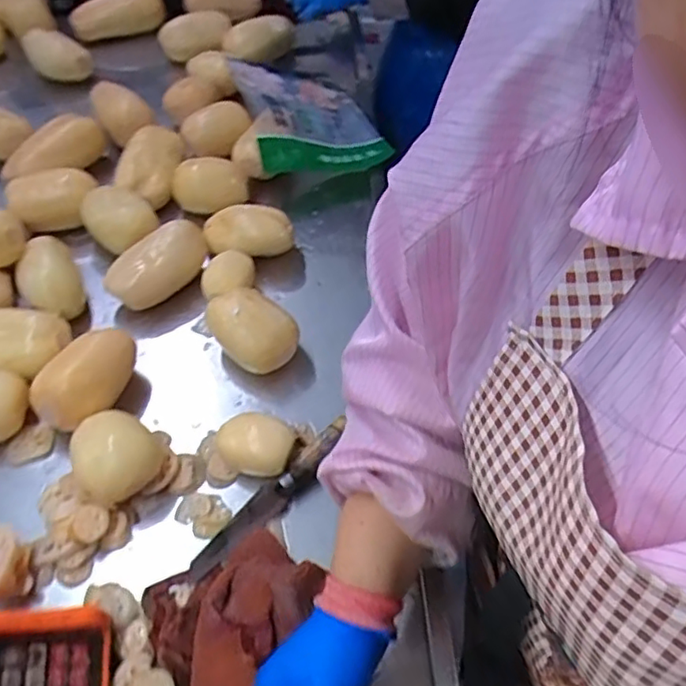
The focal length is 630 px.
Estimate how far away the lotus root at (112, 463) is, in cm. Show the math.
Edges: (80, 424), (144, 488)
Physical size ≈ 8.7 cm
Apparent size = √((144 - 80)² + (488 - 424)²) = 91 px
Distance from the camera = focal length × physical size / apparent size = 630 × 8.7 / 91 = 60.2 cm
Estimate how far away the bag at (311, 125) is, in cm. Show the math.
Edges: (229, 60), (392, 155)
Physical size ≈ 28.7 cm
Apparent size = √((392 - 229)² + (155 - 60)²) = 189 px
Distance from the camera = focal length × physical size / apparent size = 630 × 28.7 / 189 = 95.7 cm
